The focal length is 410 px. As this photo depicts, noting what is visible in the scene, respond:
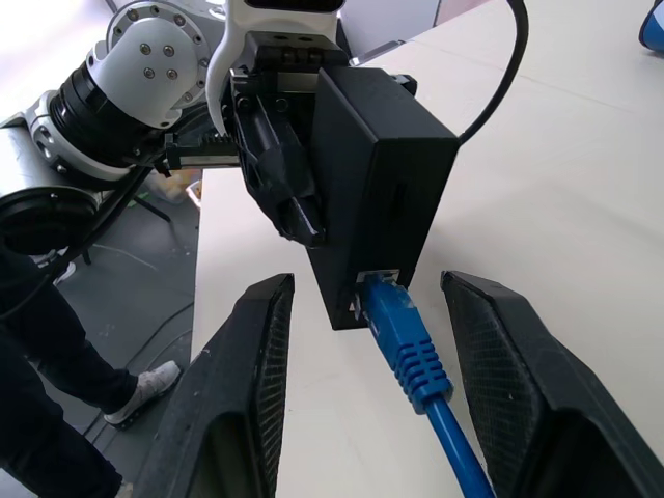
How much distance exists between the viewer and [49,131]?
9.02 inches

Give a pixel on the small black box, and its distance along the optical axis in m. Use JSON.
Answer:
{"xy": [379, 198], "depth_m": 0.091}

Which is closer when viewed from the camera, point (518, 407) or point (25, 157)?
point (518, 407)

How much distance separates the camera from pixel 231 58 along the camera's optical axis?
16.1 centimetres

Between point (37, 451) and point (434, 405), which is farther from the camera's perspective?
point (37, 451)

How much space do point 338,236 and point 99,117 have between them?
0.189 m

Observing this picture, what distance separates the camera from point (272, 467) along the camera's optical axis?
0.234 ft

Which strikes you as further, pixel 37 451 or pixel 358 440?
pixel 37 451

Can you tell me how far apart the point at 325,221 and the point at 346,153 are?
23mm

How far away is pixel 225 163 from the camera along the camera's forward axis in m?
0.189

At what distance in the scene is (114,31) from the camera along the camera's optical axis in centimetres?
19.9

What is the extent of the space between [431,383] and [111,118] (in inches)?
8.88

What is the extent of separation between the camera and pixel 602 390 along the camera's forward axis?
6.0 cm

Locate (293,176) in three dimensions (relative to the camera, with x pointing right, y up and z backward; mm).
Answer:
(-9, 21, -117)

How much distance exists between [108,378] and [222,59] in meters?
1.124

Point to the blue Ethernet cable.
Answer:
(410, 348)

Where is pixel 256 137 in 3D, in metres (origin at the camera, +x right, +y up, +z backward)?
(-0.024, 0.038, -0.139)

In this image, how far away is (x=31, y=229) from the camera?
23.9cm

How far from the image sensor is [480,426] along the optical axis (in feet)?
0.273
